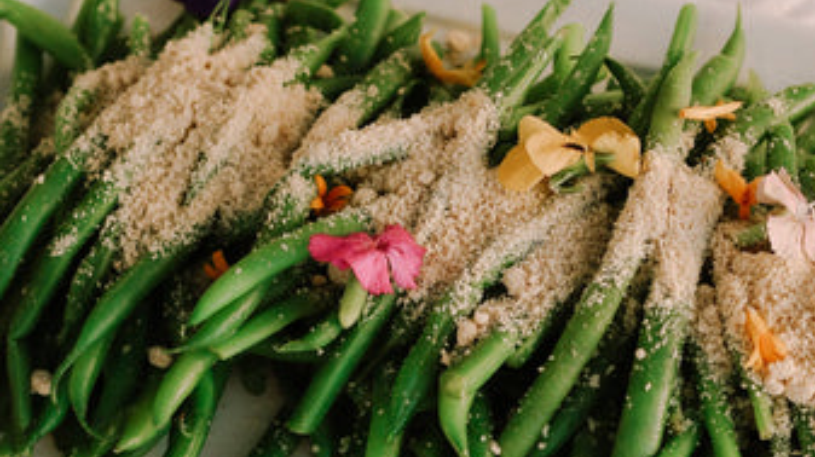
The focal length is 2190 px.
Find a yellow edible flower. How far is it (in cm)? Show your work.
Position in the image: (567, 151)
Edge pixels: (501, 160), (637, 141)
Apparent size = sqrt((637 - 501)^2 + (160 - 141)^2) = 137 px
Real size: about 3.3 cm
Depth = focal length * real size / apparent size = 2190 * 3.3 / 137 = 52.8 cm
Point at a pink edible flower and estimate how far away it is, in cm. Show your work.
Position in the image: (373, 257)
Edge pixels: (308, 247), (419, 264)
Apparent size = sqrt((419 - 308)^2 + (264 - 247)^2) = 112 px
Real size: about 2.6 cm
Depth = focal length * real size / apparent size = 2190 * 2.6 / 112 = 50.8 cm
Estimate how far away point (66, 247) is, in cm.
53.2
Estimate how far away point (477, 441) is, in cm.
51.8
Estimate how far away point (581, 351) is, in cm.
51.3
